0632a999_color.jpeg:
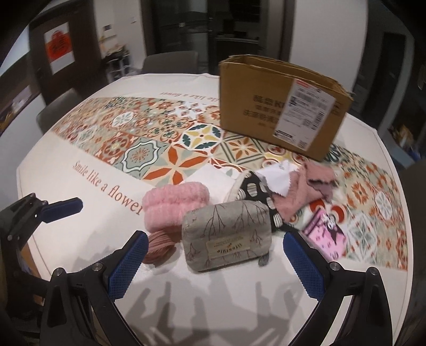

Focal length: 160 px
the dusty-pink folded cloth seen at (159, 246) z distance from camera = 16.6 cm
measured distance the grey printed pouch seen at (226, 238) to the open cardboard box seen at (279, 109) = 22.4 cm
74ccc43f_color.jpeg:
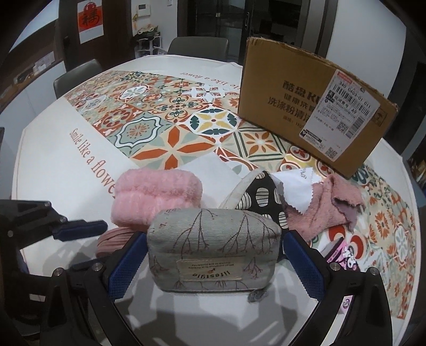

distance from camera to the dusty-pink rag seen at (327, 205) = 15.4 cm
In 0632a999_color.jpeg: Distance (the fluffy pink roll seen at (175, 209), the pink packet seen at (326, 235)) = 19.3 cm
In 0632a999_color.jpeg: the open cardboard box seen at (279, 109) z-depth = 24.5 cm
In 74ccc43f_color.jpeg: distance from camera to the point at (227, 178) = 19.6 cm
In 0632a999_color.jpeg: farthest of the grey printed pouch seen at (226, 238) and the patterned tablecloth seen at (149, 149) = The patterned tablecloth
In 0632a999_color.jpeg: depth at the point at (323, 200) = 23.3 cm
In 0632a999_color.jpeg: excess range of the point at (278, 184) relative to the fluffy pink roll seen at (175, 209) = 4.8 cm
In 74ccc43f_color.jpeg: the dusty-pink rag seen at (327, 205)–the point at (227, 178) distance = 12.5 cm
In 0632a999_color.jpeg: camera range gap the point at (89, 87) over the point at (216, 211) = 114.2 cm
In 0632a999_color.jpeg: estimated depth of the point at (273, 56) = 106.8 cm
